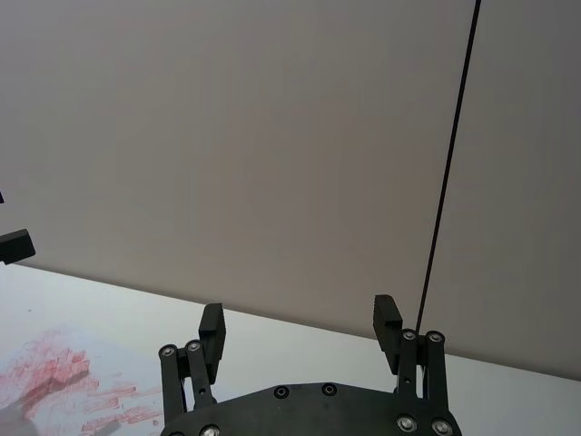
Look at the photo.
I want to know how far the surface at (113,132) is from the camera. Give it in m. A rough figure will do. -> 0.48 m
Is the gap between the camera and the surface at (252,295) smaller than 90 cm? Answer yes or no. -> yes
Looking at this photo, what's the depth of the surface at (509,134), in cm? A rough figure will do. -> 32 cm
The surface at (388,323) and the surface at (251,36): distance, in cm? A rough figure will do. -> 33 cm
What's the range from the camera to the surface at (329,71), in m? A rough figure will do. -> 0.35 m
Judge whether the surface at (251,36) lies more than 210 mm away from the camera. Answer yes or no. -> yes
